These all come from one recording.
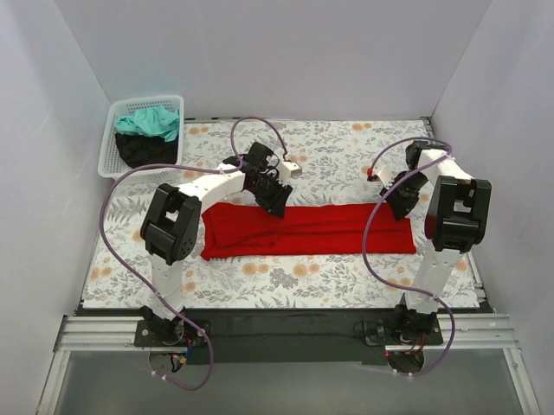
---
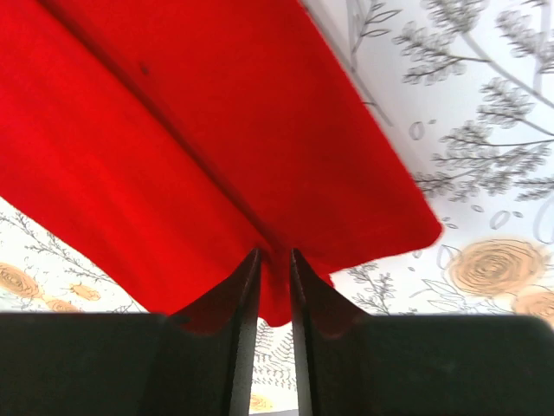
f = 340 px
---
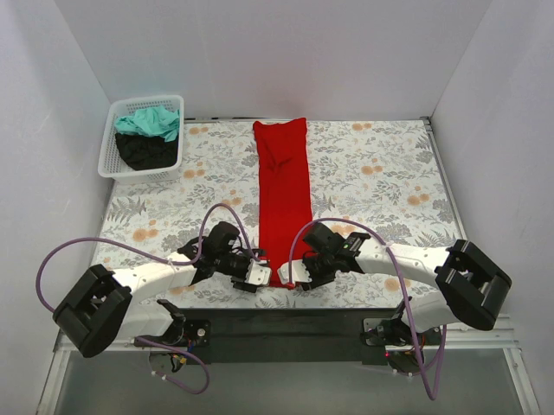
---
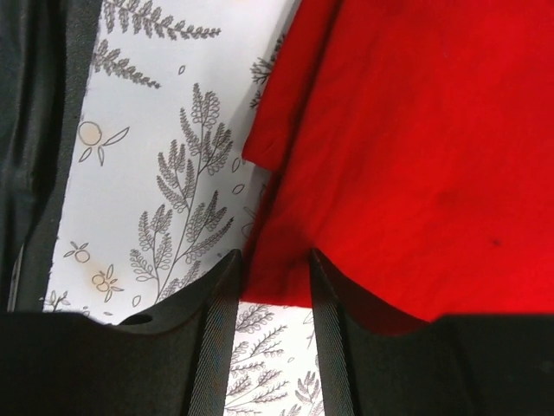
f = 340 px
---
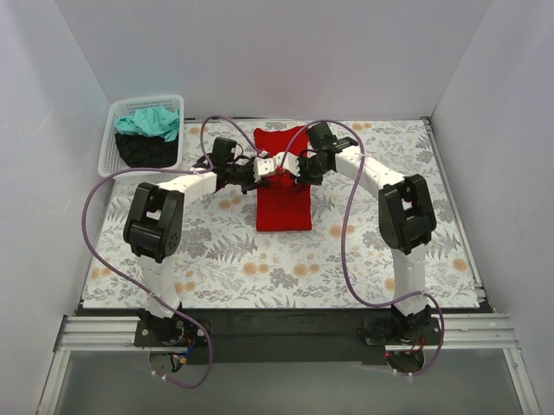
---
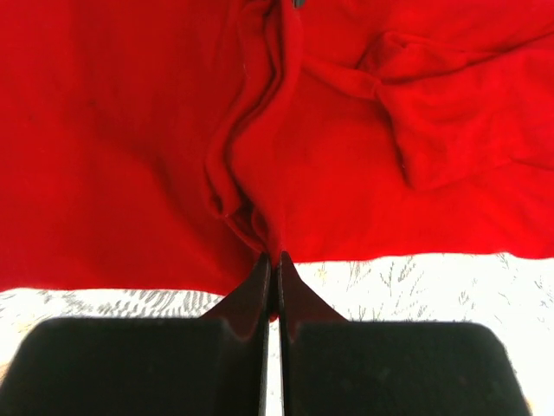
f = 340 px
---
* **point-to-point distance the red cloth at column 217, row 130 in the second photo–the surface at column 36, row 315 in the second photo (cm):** 10.8
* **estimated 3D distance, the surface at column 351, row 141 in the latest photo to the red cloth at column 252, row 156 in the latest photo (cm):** 6.5
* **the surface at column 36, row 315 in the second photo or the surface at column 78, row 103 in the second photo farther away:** surface at column 78, row 103 in the second photo
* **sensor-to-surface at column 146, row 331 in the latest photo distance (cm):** 3.3
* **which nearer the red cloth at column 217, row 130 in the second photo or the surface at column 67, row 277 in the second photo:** red cloth at column 217, row 130 in the second photo
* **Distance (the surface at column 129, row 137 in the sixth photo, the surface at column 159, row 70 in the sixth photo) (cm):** 3.6
